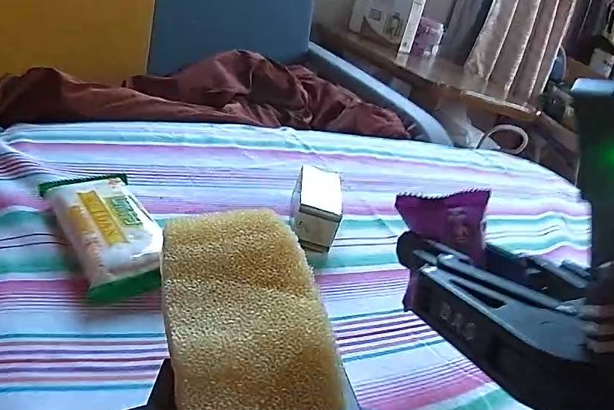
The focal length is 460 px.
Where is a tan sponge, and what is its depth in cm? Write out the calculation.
Location: (259, 373)
Edge pixels: (171, 358), (330, 326)
Size in the image = √((330 - 171)² + (358 - 326)²) = 162 px
Real size ≈ 3.7 cm
Distance = focal length · real size / size in the image = 460 · 3.7 / 162 = 10.5 cm
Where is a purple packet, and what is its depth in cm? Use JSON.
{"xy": [451, 220], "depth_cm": 22.7}
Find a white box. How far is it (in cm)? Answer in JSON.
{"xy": [396, 2], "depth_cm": 115.0}
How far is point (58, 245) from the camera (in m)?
0.249
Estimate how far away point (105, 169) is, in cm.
34.3
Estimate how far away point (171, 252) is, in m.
0.115
